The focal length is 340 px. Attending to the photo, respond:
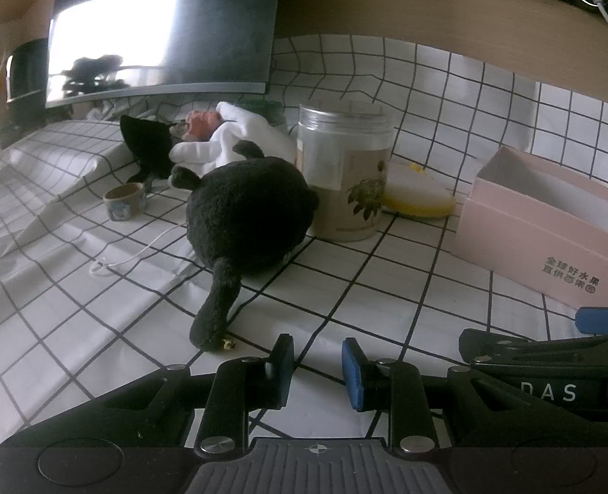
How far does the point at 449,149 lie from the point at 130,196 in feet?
1.214

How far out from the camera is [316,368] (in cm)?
15.1

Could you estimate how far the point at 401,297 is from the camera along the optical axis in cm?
19.7

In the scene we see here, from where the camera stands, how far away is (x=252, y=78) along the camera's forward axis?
1.248 feet

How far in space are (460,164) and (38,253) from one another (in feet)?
1.534

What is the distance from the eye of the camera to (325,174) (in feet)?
0.741

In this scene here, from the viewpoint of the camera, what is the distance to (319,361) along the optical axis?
6.08 inches

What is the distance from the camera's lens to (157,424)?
2.44 inches

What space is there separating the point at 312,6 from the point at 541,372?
0.545 meters

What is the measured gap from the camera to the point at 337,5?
1.351 ft

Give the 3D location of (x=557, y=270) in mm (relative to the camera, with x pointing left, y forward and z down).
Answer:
(-177, 189, 14)

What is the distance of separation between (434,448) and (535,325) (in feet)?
0.566

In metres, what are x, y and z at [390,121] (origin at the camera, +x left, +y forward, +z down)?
(-0.059, 0.219, -0.088)

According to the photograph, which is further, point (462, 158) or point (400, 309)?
point (462, 158)

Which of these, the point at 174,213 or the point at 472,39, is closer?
the point at 174,213

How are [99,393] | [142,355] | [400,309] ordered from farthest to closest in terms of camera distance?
1. [400,309]
2. [142,355]
3. [99,393]

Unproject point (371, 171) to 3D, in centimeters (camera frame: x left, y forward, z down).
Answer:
(-4.6, 22.6, -5.2)

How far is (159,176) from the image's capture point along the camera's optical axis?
0.341m

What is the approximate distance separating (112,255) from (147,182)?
13.0 centimetres

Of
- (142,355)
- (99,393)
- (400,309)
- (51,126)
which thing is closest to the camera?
(99,393)

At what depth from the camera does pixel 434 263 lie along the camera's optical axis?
230mm

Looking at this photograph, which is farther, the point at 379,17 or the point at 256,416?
the point at 379,17

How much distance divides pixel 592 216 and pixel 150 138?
1.699 ft
